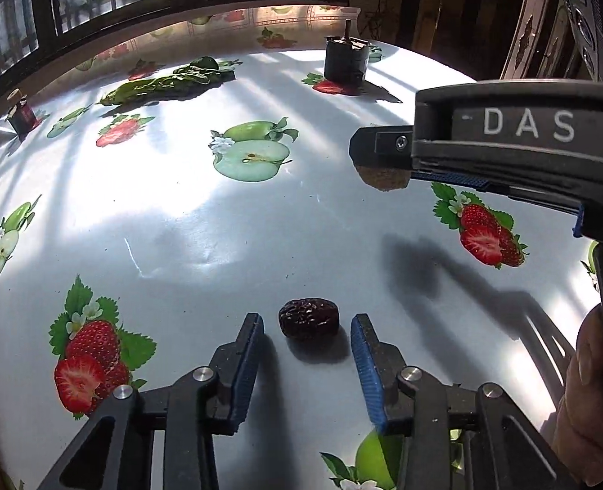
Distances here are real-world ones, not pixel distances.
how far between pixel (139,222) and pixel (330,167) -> About 14.1 centimeters.
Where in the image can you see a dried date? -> (309,319)
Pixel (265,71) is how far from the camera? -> About 33.4 centimeters.
